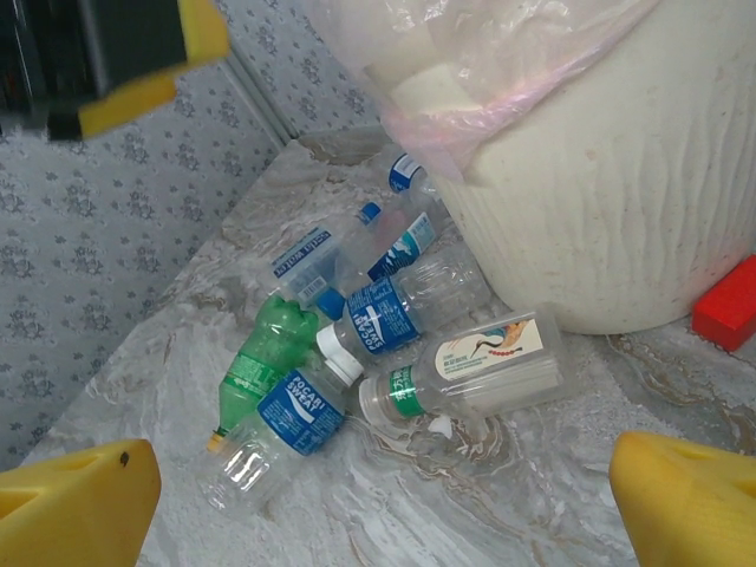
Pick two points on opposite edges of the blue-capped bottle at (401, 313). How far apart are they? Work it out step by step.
Actual size ≈ 6.1 cm
Edge pixels: (384, 277), (414, 338)
Apparent size = √((414 − 384)² + (338 − 277)²) = 68 px
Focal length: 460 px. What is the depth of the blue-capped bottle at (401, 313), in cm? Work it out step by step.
Distance from the camera = focal length × actual size / apparent size = 460 × 6.1 / 68 = 41.3 cm
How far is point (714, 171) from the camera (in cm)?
24.0
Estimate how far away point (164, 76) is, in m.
0.18
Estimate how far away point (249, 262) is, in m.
0.66
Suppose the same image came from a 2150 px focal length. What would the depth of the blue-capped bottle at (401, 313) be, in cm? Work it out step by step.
Distance from the camera = focal length × actual size / apparent size = 2150 × 6.1 / 68 = 192.9 cm
